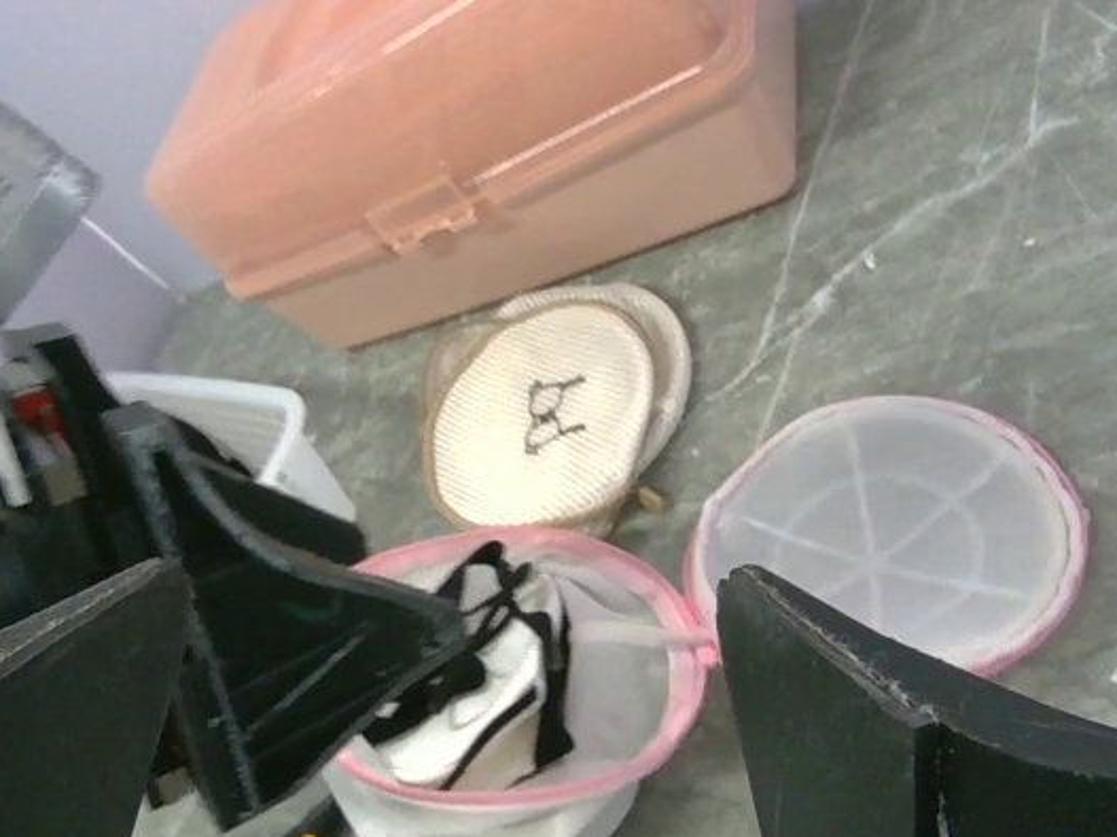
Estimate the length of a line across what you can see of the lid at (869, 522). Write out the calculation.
Real size ≈ 16.3 cm
Endpoints: (708, 496), (1087, 558)
Size in the image = √((1087 − 708)² + (558 − 496)²) = 384 px
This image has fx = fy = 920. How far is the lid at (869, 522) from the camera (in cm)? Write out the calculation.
Depth = focal length × real size / size in the image = 920 × 16.3 / 384 = 39.1 cm
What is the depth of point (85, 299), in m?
0.998
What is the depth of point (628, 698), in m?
0.379
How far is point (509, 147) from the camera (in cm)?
53.7
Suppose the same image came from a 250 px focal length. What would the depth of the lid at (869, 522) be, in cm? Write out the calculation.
Depth = focal length × real size / size in the image = 250 × 16.3 / 384 = 10.6 cm
